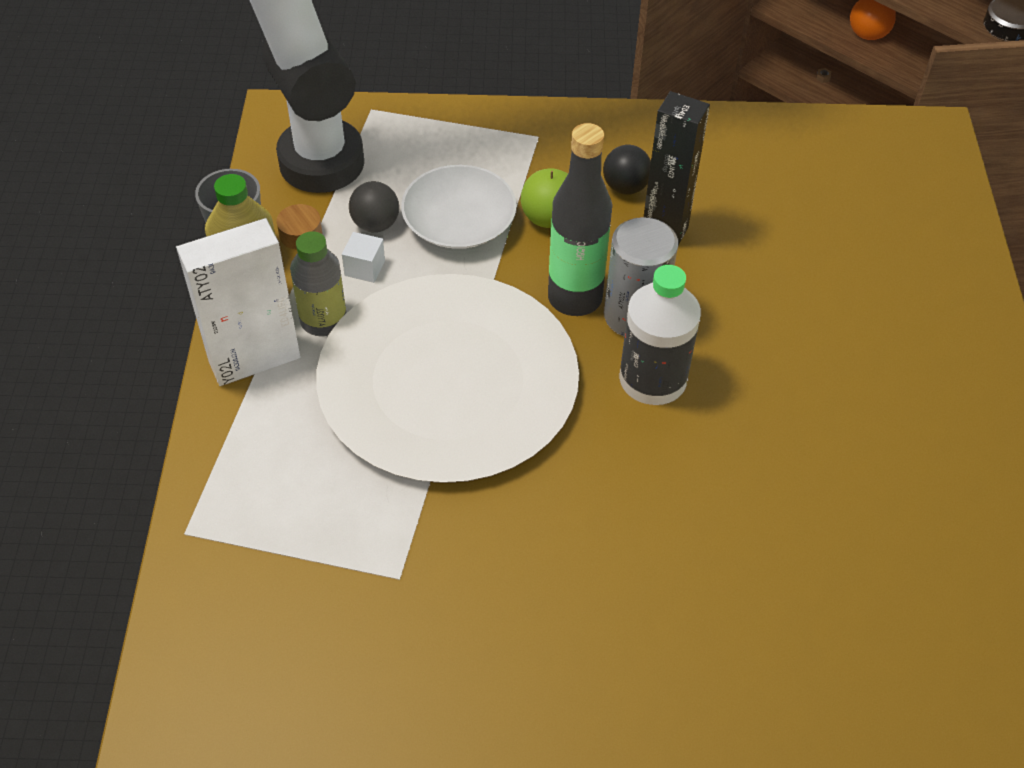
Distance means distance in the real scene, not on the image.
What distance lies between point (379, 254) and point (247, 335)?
0.19m

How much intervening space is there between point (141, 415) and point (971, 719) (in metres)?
1.70

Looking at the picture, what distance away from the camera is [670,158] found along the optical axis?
1343 millimetres

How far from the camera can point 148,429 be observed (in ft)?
7.77

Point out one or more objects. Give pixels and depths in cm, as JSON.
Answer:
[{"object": "cube", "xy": [363, 257], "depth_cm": 137.2}]

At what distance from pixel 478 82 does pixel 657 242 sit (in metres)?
1.80

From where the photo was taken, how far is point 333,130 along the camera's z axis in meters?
1.44

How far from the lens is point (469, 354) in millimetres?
1333

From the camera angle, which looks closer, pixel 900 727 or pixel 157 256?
pixel 900 727

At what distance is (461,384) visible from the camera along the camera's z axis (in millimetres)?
1309

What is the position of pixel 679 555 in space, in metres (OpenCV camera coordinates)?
(0.157, 0.161, 1.198)

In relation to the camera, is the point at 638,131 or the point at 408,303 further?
the point at 638,131

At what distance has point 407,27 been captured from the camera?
3.09 meters

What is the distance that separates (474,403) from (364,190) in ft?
0.94

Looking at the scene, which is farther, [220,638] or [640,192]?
[640,192]

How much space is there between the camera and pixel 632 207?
4.837ft

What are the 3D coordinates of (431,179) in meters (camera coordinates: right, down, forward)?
(-0.092, -0.235, 1.466)

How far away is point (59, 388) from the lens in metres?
2.42
